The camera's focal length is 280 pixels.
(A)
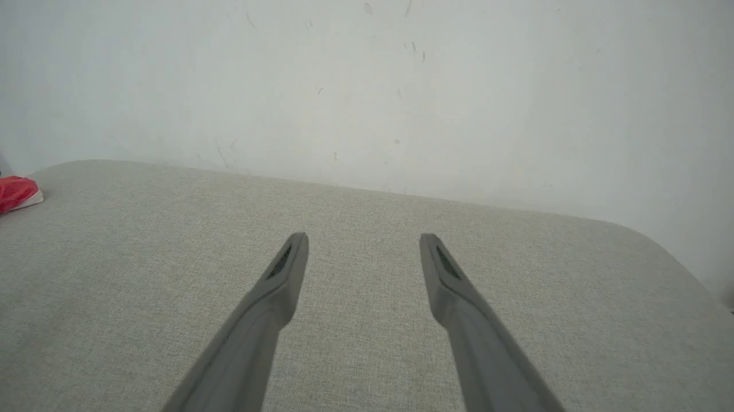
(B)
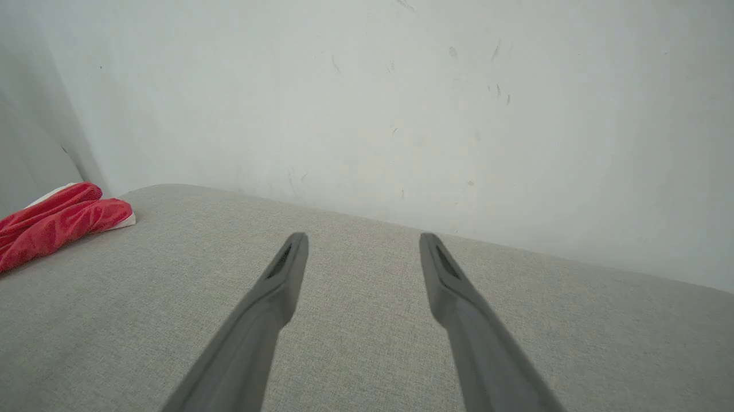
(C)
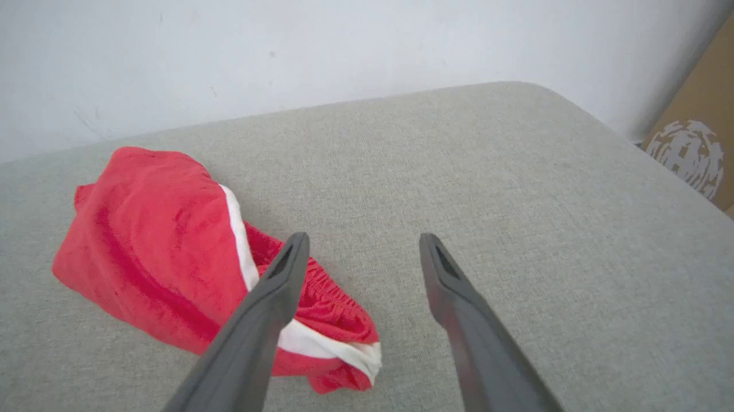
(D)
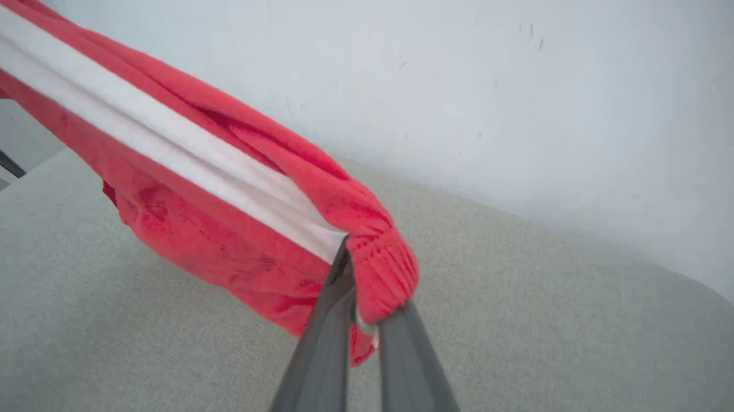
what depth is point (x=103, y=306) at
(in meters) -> 0.287 m.
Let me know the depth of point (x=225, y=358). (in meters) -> 0.263 m.
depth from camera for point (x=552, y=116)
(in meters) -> 0.403 m.
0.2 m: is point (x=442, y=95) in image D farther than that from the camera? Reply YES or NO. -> YES.
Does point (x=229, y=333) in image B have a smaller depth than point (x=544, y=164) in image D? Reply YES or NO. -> YES.
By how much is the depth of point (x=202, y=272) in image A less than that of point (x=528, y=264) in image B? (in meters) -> 0.108 m.
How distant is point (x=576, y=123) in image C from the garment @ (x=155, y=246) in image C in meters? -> 0.445 m.
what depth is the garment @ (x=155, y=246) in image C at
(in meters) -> 0.171 m.
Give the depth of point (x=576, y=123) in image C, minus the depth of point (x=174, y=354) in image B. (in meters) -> 0.108 m.
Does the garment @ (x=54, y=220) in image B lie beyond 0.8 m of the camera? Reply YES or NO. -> NO.
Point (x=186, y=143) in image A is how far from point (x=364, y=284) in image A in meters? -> 0.575 m.
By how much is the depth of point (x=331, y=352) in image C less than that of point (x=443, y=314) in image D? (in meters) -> 0.170 m.
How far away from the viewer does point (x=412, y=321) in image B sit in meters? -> 0.276 m.
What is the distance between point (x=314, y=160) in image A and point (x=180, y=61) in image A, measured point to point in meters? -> 0.311 m.
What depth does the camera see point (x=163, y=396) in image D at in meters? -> 0.243 m.
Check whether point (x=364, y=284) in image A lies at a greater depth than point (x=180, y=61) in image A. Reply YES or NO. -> NO.
